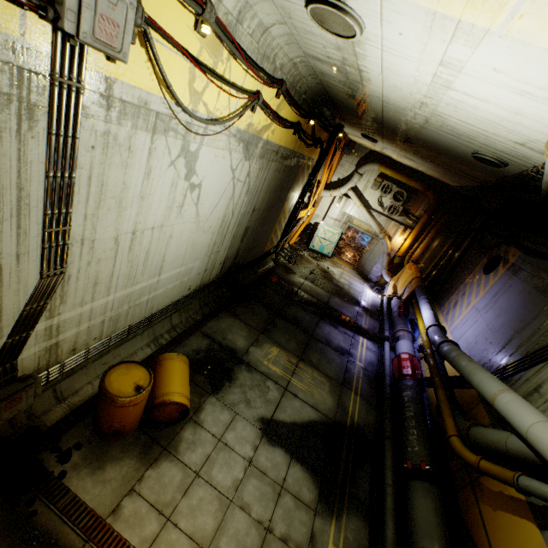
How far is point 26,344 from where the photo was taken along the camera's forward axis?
3877mm

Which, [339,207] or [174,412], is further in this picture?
[339,207]

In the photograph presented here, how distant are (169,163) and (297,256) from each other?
12.7 meters

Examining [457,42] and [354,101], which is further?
[354,101]

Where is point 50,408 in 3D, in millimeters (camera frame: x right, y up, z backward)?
(-3902, -2359, -4793)

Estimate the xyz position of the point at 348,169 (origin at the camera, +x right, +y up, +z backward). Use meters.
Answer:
(4.79, 6.72, -17.70)

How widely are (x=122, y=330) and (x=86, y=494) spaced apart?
106 inches

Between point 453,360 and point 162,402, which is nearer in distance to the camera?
point 162,402

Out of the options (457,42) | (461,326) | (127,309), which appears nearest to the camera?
(457,42)

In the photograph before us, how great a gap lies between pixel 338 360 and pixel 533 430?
18.7 feet

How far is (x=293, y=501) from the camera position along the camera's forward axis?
5207mm

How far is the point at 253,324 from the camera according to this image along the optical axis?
9.27 m

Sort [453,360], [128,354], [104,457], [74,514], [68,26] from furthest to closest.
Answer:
1. [453,360]
2. [128,354]
3. [104,457]
4. [74,514]
5. [68,26]

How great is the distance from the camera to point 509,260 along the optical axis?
955 centimetres

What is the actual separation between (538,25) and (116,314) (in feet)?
22.0

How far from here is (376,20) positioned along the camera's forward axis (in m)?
3.28

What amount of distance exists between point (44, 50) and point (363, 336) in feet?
39.0

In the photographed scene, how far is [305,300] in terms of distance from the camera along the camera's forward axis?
12.3 m

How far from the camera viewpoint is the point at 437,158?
9883 millimetres

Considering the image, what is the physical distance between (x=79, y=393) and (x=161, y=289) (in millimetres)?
2470

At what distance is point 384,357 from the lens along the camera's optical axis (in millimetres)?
10484

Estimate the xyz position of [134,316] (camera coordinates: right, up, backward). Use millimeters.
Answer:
(-3011, -917, -5930)

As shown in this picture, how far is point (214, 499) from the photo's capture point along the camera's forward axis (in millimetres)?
4727
